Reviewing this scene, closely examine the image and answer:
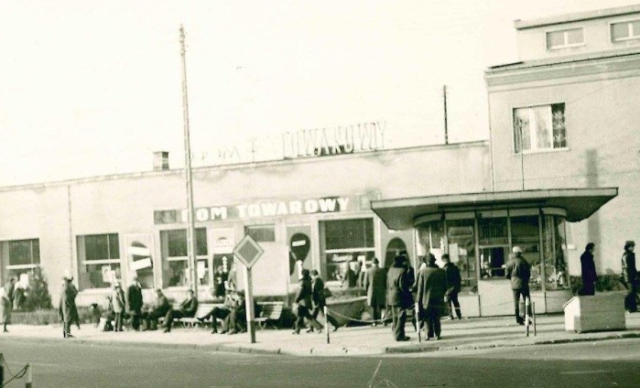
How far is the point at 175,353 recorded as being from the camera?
2146 centimetres

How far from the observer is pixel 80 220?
39.0 metres

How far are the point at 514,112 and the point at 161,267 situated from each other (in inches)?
561

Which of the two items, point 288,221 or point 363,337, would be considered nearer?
point 363,337

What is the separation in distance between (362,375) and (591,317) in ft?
21.3

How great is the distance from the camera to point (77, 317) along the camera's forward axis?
29336 mm

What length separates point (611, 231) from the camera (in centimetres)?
2862

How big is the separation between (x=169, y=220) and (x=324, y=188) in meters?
6.25

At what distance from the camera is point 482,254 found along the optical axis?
24.3 meters

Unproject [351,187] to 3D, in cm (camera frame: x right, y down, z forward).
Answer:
(103, -23, 3372)

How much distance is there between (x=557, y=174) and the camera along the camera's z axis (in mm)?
29505

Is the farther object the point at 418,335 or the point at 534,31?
the point at 534,31

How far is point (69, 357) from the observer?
2133cm

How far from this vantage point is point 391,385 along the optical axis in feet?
44.2

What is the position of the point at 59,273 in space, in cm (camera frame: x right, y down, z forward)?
(-990, 301, 3882)

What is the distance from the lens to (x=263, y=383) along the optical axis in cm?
1447

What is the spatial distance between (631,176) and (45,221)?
73.6 ft

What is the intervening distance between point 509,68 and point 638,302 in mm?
8152

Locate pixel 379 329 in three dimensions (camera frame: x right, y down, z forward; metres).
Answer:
(1.37, 3.14, 23.51)

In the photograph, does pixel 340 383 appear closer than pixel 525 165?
Yes

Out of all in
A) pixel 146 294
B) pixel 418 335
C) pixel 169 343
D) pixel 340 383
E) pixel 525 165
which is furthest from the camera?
pixel 146 294

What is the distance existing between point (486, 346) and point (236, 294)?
8.94 m

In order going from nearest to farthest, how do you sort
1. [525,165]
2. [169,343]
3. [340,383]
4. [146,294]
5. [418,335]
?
[340,383] → [418,335] → [169,343] → [525,165] → [146,294]
